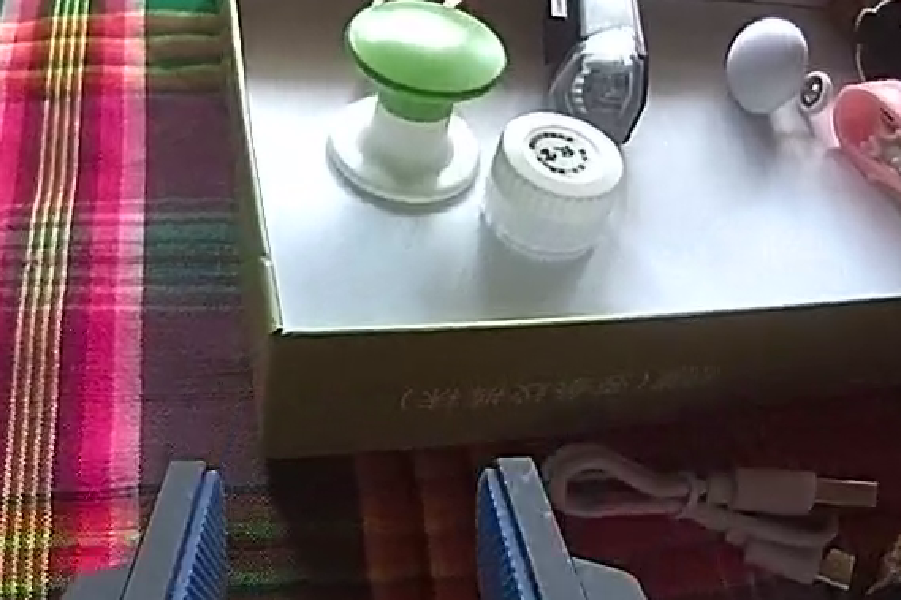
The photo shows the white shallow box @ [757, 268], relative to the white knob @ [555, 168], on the right.
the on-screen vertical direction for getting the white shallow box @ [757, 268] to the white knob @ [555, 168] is up
